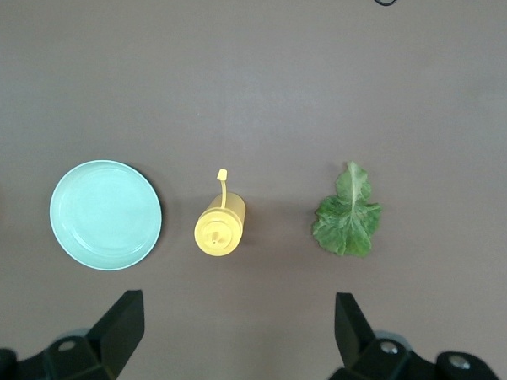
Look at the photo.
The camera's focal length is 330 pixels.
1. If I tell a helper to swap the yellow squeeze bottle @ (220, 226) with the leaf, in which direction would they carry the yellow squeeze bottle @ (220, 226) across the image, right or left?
right
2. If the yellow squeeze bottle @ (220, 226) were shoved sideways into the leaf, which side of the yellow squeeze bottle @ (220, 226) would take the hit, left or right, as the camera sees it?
right
